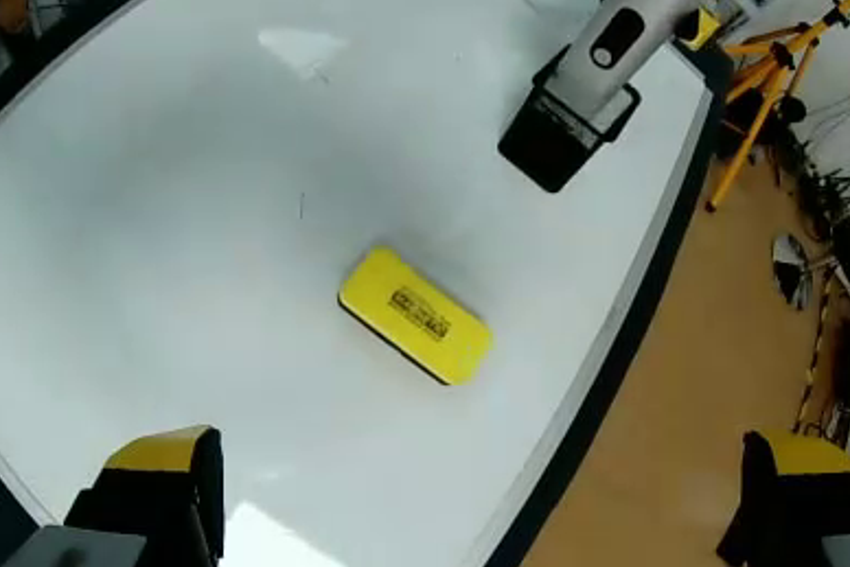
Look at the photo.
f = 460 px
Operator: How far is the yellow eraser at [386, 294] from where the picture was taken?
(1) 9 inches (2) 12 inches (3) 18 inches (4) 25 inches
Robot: 2
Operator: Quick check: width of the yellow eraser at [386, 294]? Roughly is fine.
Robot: 2 inches
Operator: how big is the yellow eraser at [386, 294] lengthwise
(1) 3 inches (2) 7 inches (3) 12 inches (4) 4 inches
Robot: 4
